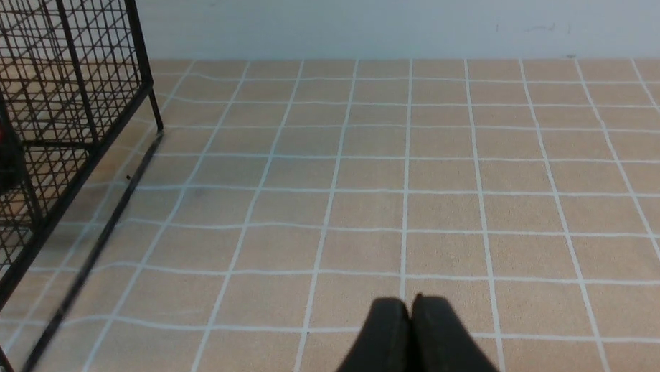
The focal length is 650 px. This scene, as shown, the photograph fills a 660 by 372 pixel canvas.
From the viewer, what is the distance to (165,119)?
0.519m

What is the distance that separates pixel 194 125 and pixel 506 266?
0.267 metres

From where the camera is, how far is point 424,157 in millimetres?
455

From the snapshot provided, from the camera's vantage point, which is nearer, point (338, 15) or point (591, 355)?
point (591, 355)

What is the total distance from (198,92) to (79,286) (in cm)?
22.9

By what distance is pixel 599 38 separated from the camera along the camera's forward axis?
1.798ft

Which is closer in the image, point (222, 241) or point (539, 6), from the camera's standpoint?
point (222, 241)

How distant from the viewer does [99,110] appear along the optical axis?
484 millimetres

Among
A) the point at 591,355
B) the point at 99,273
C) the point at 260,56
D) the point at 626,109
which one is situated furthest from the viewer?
the point at 260,56

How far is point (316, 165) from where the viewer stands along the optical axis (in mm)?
454

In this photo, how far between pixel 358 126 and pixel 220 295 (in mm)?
190

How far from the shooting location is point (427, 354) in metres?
0.091

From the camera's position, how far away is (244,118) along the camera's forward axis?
513mm

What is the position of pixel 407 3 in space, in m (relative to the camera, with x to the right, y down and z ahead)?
(0.066, -0.155, 0.548)

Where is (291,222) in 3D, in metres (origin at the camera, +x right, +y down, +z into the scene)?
(-0.023, 0.022, 0.405)

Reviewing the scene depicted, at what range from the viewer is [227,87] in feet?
1.834

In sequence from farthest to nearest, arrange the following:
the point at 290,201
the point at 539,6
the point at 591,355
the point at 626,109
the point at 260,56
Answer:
the point at 260,56, the point at 539,6, the point at 626,109, the point at 290,201, the point at 591,355

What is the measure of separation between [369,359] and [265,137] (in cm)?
40.6

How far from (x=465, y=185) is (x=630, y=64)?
24.3cm

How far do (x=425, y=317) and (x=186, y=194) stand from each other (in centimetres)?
34.9

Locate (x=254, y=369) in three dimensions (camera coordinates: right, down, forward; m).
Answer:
(-0.036, 0.087, 0.315)

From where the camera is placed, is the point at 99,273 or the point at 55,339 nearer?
the point at 55,339

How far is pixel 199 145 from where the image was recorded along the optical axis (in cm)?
48.4
